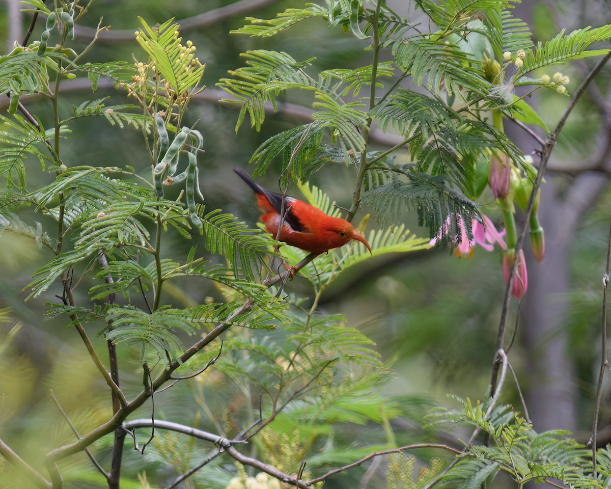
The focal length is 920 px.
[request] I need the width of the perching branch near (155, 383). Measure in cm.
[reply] approx. 0.8 centimeters
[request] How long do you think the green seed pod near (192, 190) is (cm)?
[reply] approx. 5.8 centimeters
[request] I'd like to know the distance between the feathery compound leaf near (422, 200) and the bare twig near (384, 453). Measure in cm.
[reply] approx. 23.2 centimeters
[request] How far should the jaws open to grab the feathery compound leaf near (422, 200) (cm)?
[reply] approx. 4.5 centimeters
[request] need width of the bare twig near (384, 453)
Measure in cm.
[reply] approx. 0.4 centimeters
